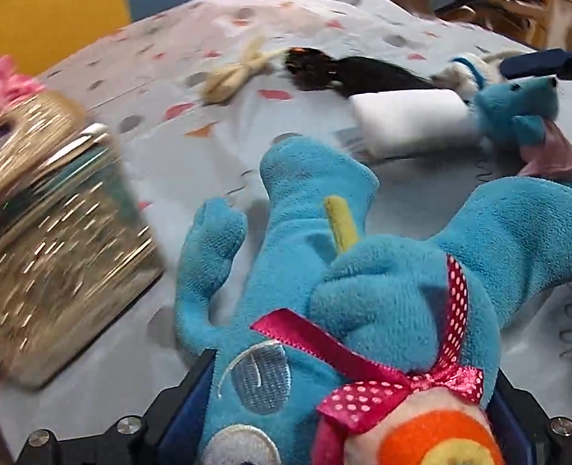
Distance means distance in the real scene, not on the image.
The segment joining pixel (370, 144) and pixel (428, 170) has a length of 4.7 cm.
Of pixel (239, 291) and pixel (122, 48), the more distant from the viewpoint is pixel (122, 48).
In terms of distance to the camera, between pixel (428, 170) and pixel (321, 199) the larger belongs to pixel (428, 170).
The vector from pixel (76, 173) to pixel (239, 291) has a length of 9.7 cm.
